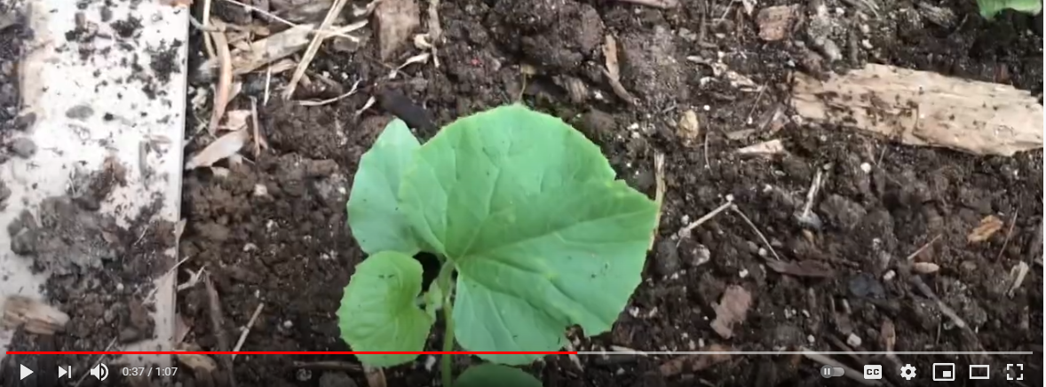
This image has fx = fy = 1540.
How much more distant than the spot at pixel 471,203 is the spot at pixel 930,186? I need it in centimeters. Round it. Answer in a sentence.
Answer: Compared with the spot at pixel 471,203, the spot at pixel 930,186 is farther from the lens by 6cm.
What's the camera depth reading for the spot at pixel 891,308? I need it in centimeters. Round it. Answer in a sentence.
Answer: The spot at pixel 891,308 is at a depth of 48cm.
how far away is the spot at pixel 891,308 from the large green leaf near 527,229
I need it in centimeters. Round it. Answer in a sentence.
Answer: A straight line from the large green leaf near 527,229 to the spot at pixel 891,308 would be 13cm long.
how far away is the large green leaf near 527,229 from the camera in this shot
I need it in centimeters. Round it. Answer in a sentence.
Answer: The large green leaf near 527,229 is at a depth of 42cm.
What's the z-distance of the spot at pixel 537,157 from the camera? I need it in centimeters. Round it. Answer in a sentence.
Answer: The distance from the camera to the spot at pixel 537,157 is 42cm.
